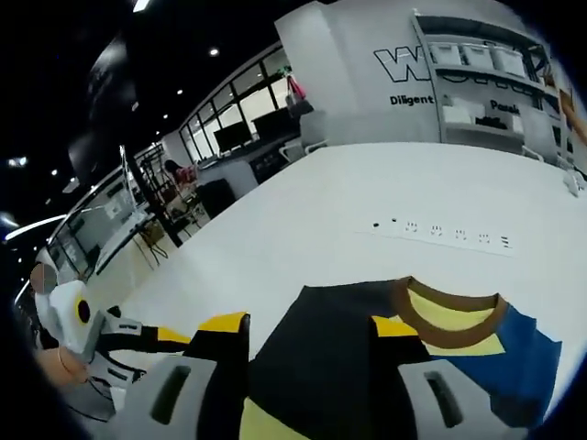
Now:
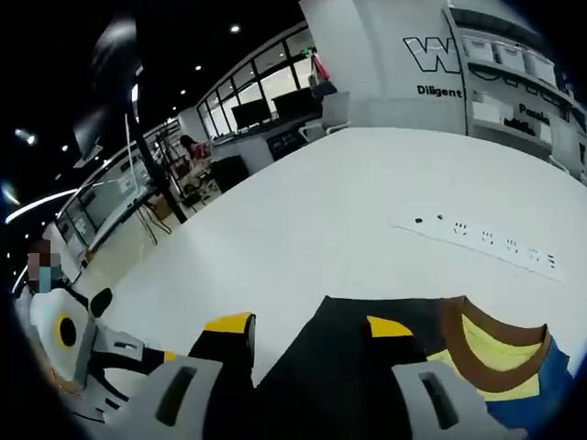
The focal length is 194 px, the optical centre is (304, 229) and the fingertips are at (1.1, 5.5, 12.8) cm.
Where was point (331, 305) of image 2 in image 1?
[308, 293]
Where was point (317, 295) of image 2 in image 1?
[298, 287]
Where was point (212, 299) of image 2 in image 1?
[209, 305]
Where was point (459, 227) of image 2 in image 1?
[410, 226]
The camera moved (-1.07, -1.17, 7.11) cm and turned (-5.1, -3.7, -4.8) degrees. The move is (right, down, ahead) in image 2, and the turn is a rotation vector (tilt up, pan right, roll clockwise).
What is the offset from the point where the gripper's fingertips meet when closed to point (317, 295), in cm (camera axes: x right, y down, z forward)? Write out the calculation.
In image 1: (298, 287)
Lens distortion: small
Without the rotation = (298, 287) rotated by (5.1, 3.7, 4.8) degrees = (307, 268)
Parallax in y = 268 - 295 = -27 px
Pixels from centre = 268 - 229 = 39 px
Depth = (focal length · move down - pixels from centre · move ahead) / parallax = (194 · (-1.17) - 39 · 7.11) / (-27) = (-226.98 - 277.29) / (-27) = -504.27 / (-27) = 18.7 cm
Right of the camera ≈ 1.4 cm
Down from the camera ≈ 6.7 cm
From the fingertips = (right, down, depth) - fingertips = (1.4, 6.7, 18.7) - (1.1, 5.5, 12.8) = (0.3, 1.2, 5.9) cm
Is that point where the fingertips would close? no
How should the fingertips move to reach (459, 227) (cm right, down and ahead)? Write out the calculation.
In image 1: (410, 226)
Lens distortion: too large to triangulate
Depth by eye ≈ 19.1 cm
Right of the camera ≈ 19.9 cm
Down from the camera ≈ -0.2 cm
From the fingertips = (right, down, depth) - fingertips = (19.9, -0.2, 19.1) - (1.1, 5.5, 12.8) = (18.8, -5.7, 6.3) cm
Is that point where the fingertips would close? no
